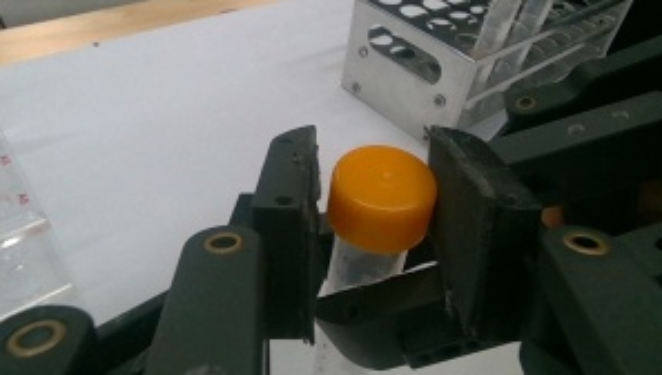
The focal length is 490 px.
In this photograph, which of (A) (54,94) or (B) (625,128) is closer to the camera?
(B) (625,128)

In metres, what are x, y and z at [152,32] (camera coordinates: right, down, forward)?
(-0.153, -0.133, 0.404)

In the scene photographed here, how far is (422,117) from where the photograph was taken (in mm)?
327

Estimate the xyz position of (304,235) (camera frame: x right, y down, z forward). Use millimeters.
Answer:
(-4, 7, 77)

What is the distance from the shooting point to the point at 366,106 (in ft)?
1.19

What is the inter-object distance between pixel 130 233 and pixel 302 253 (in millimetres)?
201

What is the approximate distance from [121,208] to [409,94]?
0.19 meters

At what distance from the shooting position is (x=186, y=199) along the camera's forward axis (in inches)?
10.77

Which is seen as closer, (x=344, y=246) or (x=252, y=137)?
(x=344, y=246)

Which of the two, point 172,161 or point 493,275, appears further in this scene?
point 172,161

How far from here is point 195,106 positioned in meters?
0.34

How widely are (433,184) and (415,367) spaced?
4.0cm

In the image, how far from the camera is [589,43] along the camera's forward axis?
39.8 centimetres

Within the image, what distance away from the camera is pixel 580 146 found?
111 mm

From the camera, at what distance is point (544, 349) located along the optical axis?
0.07 meters

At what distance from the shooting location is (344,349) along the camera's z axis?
107 millimetres

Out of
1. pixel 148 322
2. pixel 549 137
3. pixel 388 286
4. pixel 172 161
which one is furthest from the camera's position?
pixel 172 161

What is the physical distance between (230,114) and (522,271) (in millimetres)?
285

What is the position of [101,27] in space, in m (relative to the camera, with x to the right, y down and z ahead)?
(-0.215, -0.149, 0.440)

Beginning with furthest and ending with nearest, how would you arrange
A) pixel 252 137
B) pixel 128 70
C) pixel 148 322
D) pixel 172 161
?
pixel 128 70 > pixel 252 137 > pixel 172 161 > pixel 148 322

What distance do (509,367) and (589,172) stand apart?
13.8 cm

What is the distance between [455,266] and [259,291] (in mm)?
37

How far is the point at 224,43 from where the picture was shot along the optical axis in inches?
15.98
